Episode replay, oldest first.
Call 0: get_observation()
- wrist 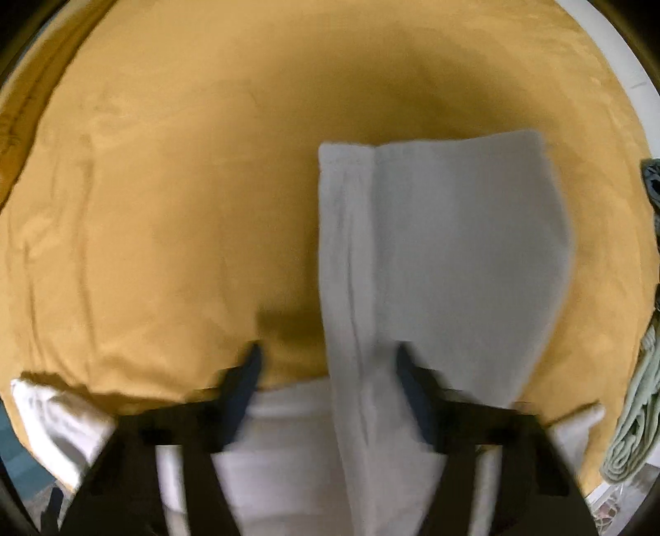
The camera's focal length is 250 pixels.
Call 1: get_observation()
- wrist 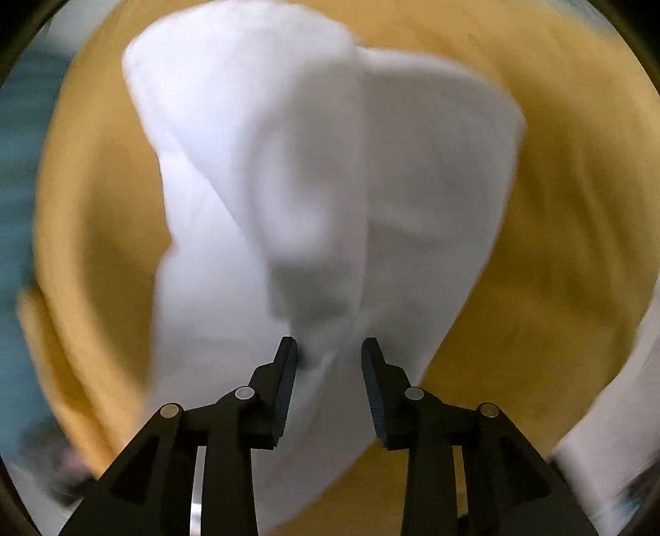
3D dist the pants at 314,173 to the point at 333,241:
2.9cm
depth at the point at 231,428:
5.7cm
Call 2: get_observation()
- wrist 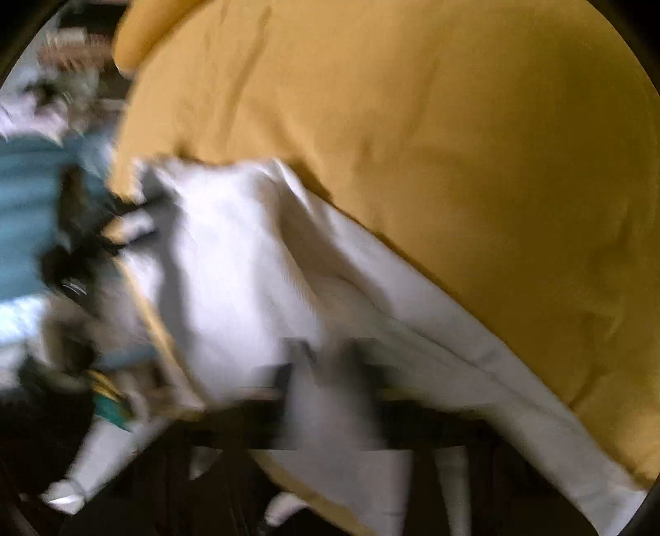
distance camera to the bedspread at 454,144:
10.3cm
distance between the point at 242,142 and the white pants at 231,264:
10.7cm
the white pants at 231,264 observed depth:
15.6cm
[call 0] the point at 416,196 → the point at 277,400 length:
13.8cm
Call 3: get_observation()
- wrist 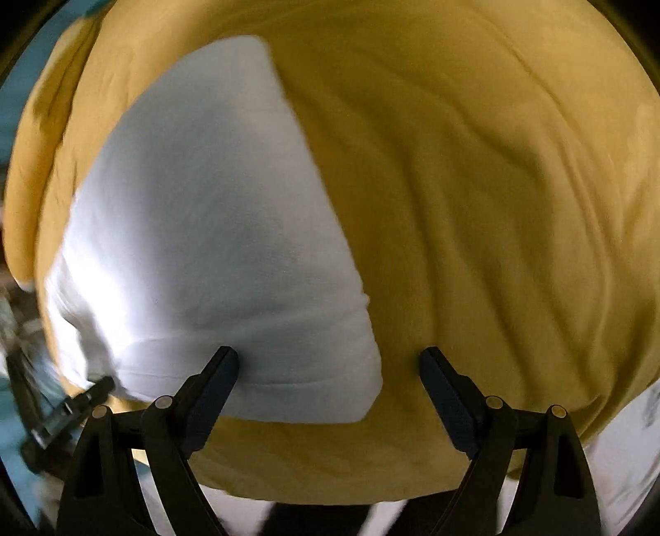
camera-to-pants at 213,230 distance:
10.6cm
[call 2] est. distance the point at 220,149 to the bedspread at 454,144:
19.5cm
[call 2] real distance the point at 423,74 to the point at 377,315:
13.5cm
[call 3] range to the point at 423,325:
12.1cm
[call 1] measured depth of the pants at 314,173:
9.8cm
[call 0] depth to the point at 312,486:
14.2cm
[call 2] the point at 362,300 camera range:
13.5cm
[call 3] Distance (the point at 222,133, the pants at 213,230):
4.6cm
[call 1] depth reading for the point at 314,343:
11.4cm
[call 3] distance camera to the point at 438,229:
11.2cm
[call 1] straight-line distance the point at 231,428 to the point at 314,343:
6.2cm
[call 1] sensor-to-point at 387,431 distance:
6.2cm
